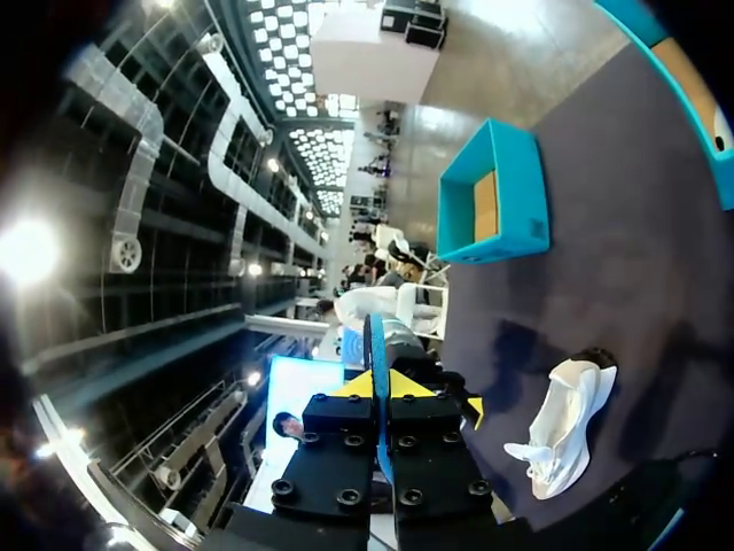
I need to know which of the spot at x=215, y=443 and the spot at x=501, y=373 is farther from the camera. the spot at x=215, y=443
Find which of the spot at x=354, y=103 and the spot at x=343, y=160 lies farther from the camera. the spot at x=343, y=160
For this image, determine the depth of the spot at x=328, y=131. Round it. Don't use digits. six hundred sixty-nine centimetres
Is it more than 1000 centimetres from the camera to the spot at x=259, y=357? no
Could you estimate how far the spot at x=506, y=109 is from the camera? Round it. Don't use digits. one hundred fifty-seven centimetres
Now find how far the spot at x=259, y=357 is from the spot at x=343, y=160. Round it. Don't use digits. six hundred eighty-eight centimetres
